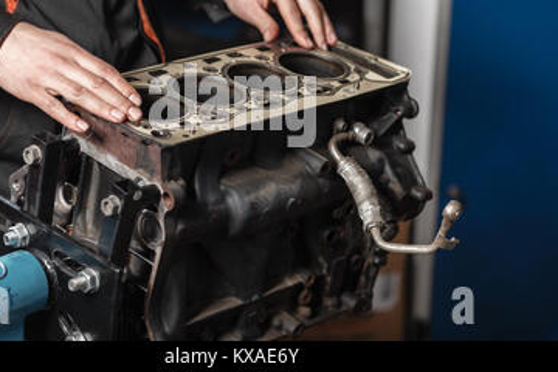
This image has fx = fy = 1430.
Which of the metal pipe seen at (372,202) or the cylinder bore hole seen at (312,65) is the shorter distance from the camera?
the metal pipe
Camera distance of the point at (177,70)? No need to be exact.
1.6 m
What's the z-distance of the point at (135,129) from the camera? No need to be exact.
1.4 m
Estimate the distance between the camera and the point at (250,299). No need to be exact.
1.5 m
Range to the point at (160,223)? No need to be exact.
1.4 m
